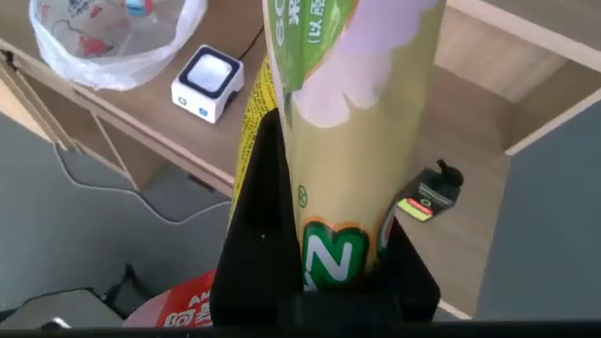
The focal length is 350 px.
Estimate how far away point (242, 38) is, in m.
0.764
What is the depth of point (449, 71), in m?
0.760
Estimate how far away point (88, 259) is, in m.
1.168
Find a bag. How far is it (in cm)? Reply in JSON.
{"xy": [109, 49], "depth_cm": 71.5}
